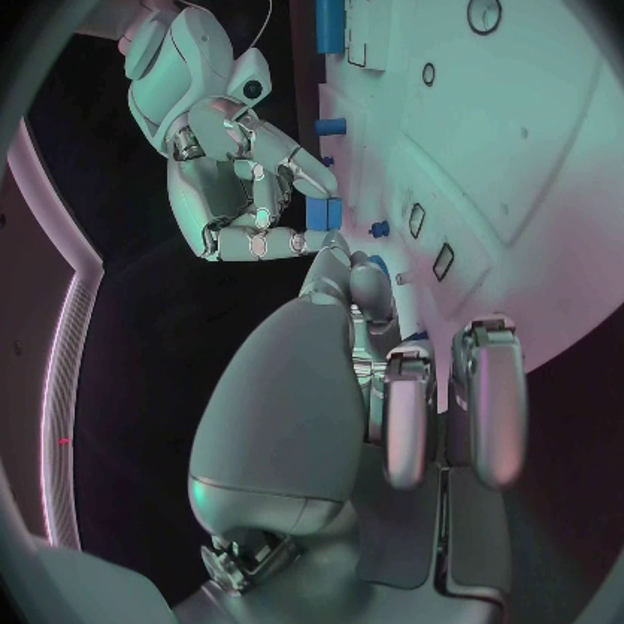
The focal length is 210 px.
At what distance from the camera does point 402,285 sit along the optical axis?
7.20 inches

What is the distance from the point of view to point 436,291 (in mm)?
133

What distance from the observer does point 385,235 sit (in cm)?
18.9

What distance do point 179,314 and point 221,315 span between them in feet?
0.744

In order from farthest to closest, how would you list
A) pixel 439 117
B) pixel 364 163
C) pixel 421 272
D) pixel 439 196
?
pixel 364 163 → pixel 421 272 → pixel 439 196 → pixel 439 117

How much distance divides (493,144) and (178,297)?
1.029 meters

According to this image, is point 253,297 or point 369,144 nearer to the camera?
point 369,144

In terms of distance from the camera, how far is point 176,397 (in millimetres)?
636

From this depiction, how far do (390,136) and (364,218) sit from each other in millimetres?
97

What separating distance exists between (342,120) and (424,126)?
0.451 feet

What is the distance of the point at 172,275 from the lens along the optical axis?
837mm

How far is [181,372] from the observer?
2.213 feet

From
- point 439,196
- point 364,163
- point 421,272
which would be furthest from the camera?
point 364,163

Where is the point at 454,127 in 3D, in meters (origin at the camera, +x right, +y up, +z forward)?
(0.076, 0.084, 0.077)

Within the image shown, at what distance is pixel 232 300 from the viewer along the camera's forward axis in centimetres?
77.0

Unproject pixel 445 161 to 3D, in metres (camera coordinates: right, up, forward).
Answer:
(0.078, 0.074, 0.092)

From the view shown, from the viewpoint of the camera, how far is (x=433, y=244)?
0.411 ft

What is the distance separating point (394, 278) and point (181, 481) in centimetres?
85.1

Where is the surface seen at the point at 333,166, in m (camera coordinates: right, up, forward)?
(0.029, 0.177, 0.277)

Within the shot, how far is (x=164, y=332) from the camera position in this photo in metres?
0.757

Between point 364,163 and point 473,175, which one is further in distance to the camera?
point 364,163

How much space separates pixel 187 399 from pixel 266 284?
45.5 centimetres

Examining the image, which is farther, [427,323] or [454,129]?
[427,323]
